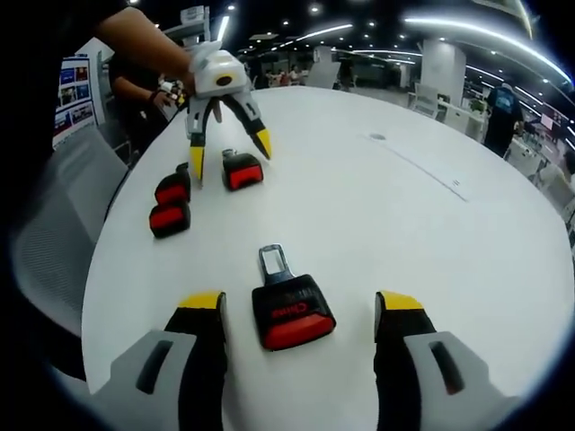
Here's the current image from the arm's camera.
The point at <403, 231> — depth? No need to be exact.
19cm
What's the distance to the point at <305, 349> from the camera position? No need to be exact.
11cm
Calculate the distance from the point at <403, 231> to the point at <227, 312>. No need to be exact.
20cm
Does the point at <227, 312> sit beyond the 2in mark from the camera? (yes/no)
yes
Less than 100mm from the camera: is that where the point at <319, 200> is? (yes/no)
no
